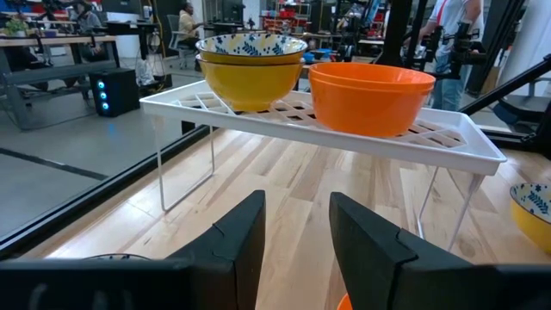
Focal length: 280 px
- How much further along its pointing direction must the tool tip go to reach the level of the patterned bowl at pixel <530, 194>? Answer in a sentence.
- Ignoring sideways offset, the patterned bowl at pixel <530, 194> is ahead of the fingertips along the approach axis by 24.8 centimetres.
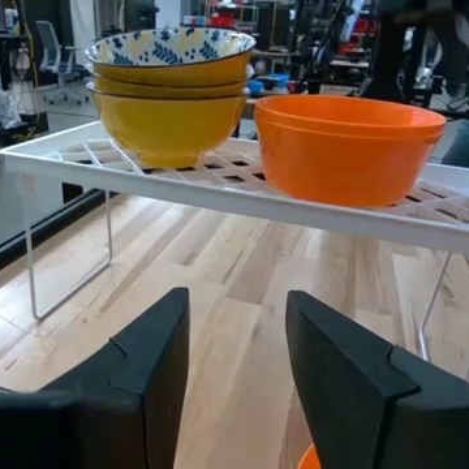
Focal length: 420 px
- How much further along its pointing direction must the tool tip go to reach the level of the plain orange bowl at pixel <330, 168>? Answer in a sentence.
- Ignoring sideways offset, the plain orange bowl at pixel <330, 168> is ahead of the fingertips along the approach axis by 14.5 centimetres.
